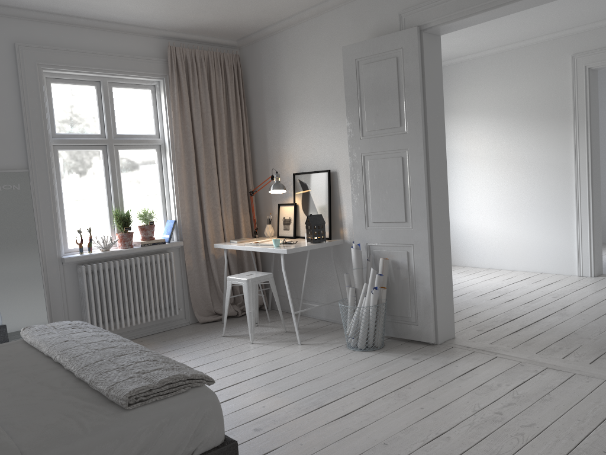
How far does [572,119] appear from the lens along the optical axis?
5954mm

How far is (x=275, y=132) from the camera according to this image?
17.0 feet

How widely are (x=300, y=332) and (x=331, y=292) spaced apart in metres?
0.49

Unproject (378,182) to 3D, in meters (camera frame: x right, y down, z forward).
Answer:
(0.59, -0.34, 4.10)

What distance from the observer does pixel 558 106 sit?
19.9ft

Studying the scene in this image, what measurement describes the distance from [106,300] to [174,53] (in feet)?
7.67

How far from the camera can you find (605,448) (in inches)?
93.6

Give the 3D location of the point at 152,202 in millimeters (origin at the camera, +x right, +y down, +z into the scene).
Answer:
(-1431, -217, 5006)

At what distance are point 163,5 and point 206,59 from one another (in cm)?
94

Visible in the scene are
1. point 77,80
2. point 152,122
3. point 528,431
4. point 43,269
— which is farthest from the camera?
point 152,122

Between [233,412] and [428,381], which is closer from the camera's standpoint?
[233,412]

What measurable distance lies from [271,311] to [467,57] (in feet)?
13.6

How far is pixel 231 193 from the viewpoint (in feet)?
17.6

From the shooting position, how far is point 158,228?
5047 mm

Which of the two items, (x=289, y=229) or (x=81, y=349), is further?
(x=289, y=229)

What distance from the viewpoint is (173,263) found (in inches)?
192

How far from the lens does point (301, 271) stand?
201 inches

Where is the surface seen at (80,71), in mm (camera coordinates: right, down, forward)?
(-1880, -1300, 4429)

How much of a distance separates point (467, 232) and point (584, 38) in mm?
2681

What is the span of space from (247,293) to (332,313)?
0.90m

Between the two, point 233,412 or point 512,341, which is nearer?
point 233,412

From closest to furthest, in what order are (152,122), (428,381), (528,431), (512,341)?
(528,431) < (428,381) < (512,341) < (152,122)

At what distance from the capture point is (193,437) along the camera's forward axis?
6.27 feet
